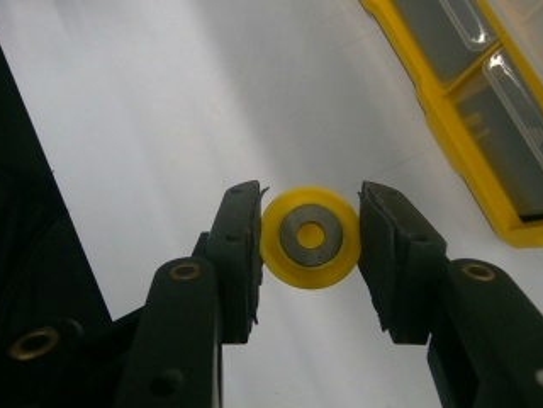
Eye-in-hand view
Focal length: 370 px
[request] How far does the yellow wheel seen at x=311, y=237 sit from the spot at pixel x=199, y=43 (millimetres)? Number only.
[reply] 292
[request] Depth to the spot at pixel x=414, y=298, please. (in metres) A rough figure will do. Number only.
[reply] 0.08
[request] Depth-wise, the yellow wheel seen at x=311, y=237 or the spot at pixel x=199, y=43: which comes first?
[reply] yellow wheel seen at x=311, y=237
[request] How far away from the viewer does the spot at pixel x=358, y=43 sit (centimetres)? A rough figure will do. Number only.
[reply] 34
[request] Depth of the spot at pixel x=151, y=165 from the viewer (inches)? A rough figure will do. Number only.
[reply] 13
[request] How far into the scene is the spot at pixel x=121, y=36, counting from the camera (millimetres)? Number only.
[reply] 338
